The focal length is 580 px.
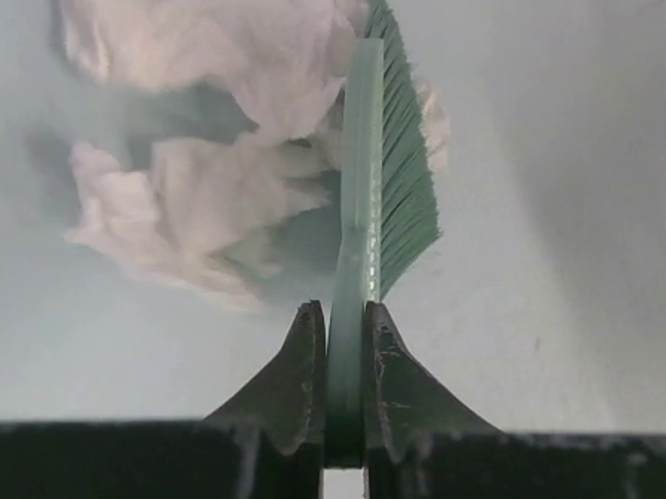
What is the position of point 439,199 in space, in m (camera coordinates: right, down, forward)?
(0.052, -0.024, 0.281)

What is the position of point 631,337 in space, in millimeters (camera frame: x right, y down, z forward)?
(189, 56, 359)

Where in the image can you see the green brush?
(372,170)

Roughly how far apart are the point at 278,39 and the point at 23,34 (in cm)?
9.1

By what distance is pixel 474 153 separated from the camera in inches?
11.23

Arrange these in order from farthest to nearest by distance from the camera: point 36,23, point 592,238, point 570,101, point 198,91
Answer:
point 592,238 > point 570,101 > point 198,91 > point 36,23

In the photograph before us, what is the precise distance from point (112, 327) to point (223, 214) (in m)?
0.062

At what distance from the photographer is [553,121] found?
302mm

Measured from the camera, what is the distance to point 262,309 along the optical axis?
255mm

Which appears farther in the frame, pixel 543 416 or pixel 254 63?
pixel 543 416

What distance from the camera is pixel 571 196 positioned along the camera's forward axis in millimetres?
317

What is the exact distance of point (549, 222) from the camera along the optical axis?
313mm

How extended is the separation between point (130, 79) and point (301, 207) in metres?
0.082

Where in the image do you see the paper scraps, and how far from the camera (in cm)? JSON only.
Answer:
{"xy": [211, 181], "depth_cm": 23.0}

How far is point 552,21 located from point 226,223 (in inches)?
7.68

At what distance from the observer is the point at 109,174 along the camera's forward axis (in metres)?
0.219

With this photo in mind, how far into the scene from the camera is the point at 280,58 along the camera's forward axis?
0.773 feet

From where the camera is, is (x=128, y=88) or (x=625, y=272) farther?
(x=625, y=272)

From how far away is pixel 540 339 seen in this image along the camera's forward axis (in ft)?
1.071
